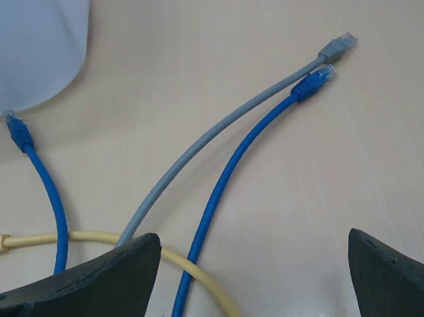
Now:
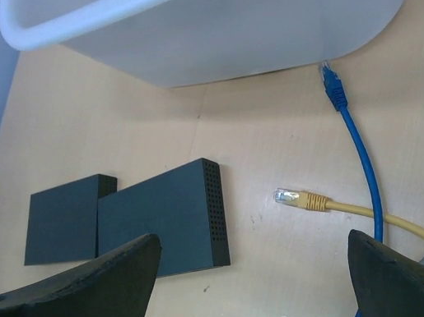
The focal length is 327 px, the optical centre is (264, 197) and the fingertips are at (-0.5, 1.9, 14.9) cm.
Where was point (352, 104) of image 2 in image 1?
[41, 147]
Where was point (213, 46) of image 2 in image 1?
out of view
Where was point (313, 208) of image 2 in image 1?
out of view
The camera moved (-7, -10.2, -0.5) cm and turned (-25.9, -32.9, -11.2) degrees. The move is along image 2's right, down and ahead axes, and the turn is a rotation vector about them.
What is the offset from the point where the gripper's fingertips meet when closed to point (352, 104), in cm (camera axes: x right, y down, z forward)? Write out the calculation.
Match in image 1: (41, 147)
Lens distortion: small
Corrected for the turn = (41, 147) rotated by (25.9, 32.9, 11.2) degrees = (267, -31)
Disparity in y = -31 - 104 = -135 px
Pixels from centre = -31 - 197 = -228 px
Depth = (focal length * move down - pixels from centre * move ahead) / disparity = (327 * (-10.2) - (-228) * (-0.5)) / (-135) = (-3335.4 - 114) / (-135) = -3449.4 / (-135) = 25.6 cm
Right of the camera ~ 7.0 cm
Down from the camera ~ -7.4 cm
From the fingertips = (right, down, depth) - fingertips = (7.0, -7.4, 25.6) - (-0.5, 1.9, 14.9) = (7.5, -9.3, 10.7) cm
If I closed now, would that point be between the fingertips? no
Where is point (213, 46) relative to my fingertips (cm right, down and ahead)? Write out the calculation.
Match in image 1: out of view, so can't triangulate
Estimated depth ~ 24.7 cm
Right of the camera ~ -3.9 cm
Down from the camera ~ -11.6 cm
From the fingertips = (right, down, depth) - fingertips = (-3.9, -11.6, 24.7) - (-0.5, 1.9, 14.9) = (-3.4, -13.5, 9.8) cm
If I closed now, would that point be between the fingertips? no
